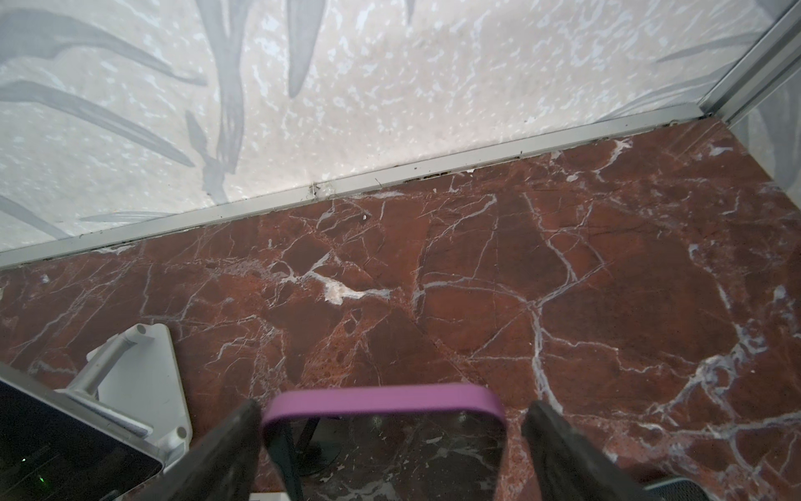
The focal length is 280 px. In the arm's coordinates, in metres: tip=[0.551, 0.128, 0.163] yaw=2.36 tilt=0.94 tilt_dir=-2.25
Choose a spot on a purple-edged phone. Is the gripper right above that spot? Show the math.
Purple-edged phone: pixel (388, 442)
Where the gripper would land: (386, 414)
Offset right in the image ≈ 0.002 m
Offset up in the image ≈ -0.006 m
Image right, in the arm's axes = (cos(yaw), sin(yaw)) = (cos(2.36), sin(2.36)) = (-0.710, 0.704)
Image up, in the arm's axes = (-sin(yaw), cos(yaw)) = (-0.704, -0.710)
Move = offset right · image right + offset up · image up = 0.002 · (-0.710, 0.704) + (-0.006) · (-0.704, -0.710) = (0.003, 0.006) m
New position = tip + move = (0.551, 0.128) + (0.003, 0.006) = (0.554, 0.134) m
Distance to move = √(0.003² + 0.006²) = 0.007 m
Lined up (within 0.02 m)? 0.007 < 0.02, so yes
